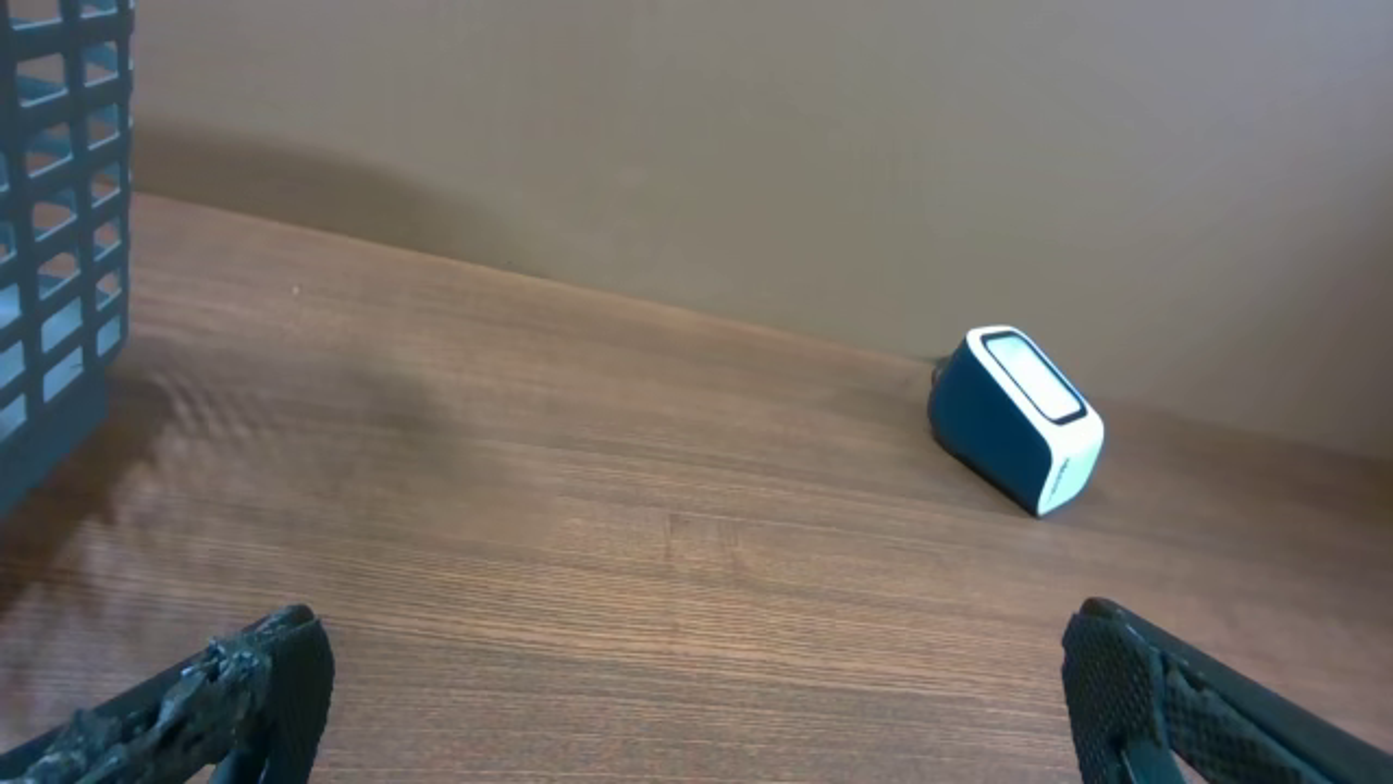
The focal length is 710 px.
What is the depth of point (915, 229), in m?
0.62
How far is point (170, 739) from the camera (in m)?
0.07
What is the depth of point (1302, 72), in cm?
56.8
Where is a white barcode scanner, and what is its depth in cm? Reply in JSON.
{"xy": [1013, 421], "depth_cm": 48.4}
